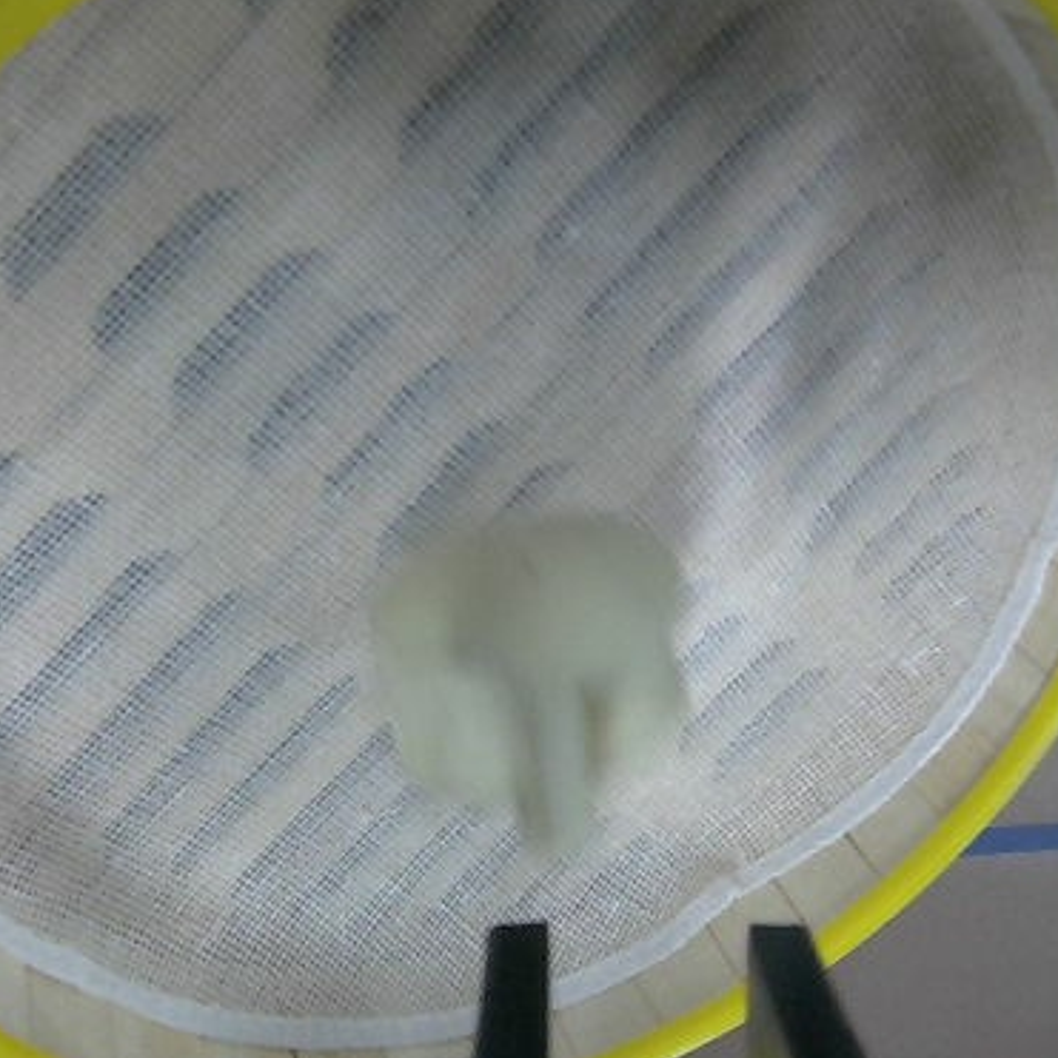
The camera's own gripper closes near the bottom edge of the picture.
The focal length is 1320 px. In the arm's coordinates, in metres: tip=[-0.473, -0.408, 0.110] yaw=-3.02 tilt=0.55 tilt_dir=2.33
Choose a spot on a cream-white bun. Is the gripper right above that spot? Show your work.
Cream-white bun: pixel (537, 663)
Where the gripper would land: (473, 673)
Gap right in the picture: about 0.011 m
Gap up in the picture: about 0.000 m
Picture right, in the arm's axes = (cos(yaw), sin(yaw)) = (cos(-3.02), sin(-3.02)) = (-0.993, -0.121)
Picture up, in the arm's axes = (-sin(yaw), cos(yaw)) = (0.121, -0.993)
Move = gap right * picture right + gap up * picture up = 0.011 * (-0.993, -0.121) + 0.000 * (0.121, -0.993) = (-0.011, -0.001) m
Target = tip + move = (-0.473, -0.408) + (-0.011, -0.001) = (-0.484, -0.409) m
Length of the move = sqrt((-0.011)^2 + (-0.001)^2) = 0.011 m
Lined up (within 0.02 m)? 0.011 < 0.02, so yes
